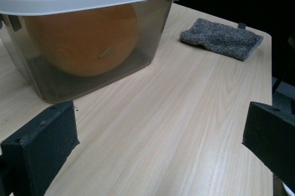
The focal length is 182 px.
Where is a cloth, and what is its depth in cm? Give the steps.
Position in the image: (221, 37)
Edges: (189, 28), (255, 48)
Span in pixels = sqrt((255 - 189)**2 + (48 - 28)**2) = 69 px
Real span ~ 15.1 cm
Distance = focal length * real span / span in pixels = 182 * 15.1 / 69 = 39.8 cm
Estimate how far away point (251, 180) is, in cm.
19.4
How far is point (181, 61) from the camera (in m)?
0.345
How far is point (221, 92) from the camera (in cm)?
29.6
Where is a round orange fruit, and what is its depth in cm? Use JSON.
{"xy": [88, 37], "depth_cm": 19.3}
